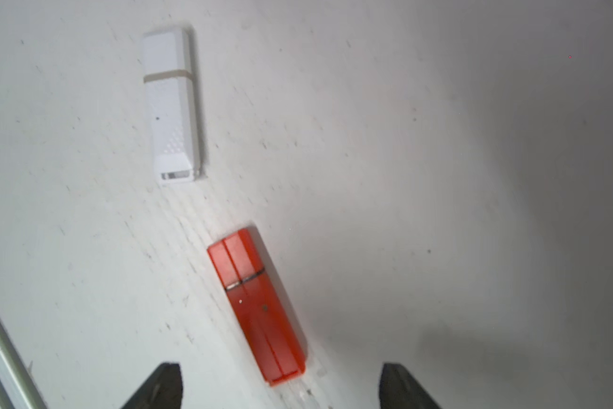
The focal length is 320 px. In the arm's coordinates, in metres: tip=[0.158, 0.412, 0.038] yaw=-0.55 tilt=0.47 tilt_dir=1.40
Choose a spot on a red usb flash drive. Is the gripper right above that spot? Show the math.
Red usb flash drive: pixel (257, 305)
Where the gripper would land: (283, 347)
Error right in the image ≈ -0.010 m
Error up in the image ≈ 0.014 m
Image right, in the arm's axes = (cos(yaw), sin(yaw)) = (cos(-0.55), sin(-0.55)) = (0.853, -0.523)
Image up, in the arm's axes = (-sin(yaw), cos(yaw)) = (0.523, 0.853)
Move = error right · image right + error up · image up = -0.010 · (0.853, -0.523) + 0.014 · (0.523, 0.853) = (-0.001, 0.017) m
Goal = tip + move = (0.158, 0.412) + (-0.001, 0.017) = (0.157, 0.429) m
Length of the move = √((-0.001)² + 0.017²) = 0.017 m
Lined up (within 0.02 m)? 0.017 < 0.02, so yes
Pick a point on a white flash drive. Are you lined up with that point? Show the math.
White flash drive: pixel (173, 104)
Where the gripper would land: (283, 347)
Error right in the image ≈ -0.041 m
Error up in the image ≈ 0.083 m
Image right, in the arm's axes = (cos(yaw), sin(yaw)) = (cos(-0.55), sin(-0.55)) = (0.853, -0.523)
Image up, in the arm's axes = (-sin(yaw), cos(yaw)) = (0.523, 0.853)
Move = error right · image right + error up · image up = -0.041 · (0.853, -0.523) + 0.083 · (0.523, 0.853) = (0.008, 0.092) m
Goal = tip + move = (0.158, 0.412) + (0.008, 0.092) = (0.166, 0.504) m
Length of the move = √(0.008² + 0.092²) = 0.092 m
Lined up (within 0.02 m)? 0.092 ≥ 0.02, so no
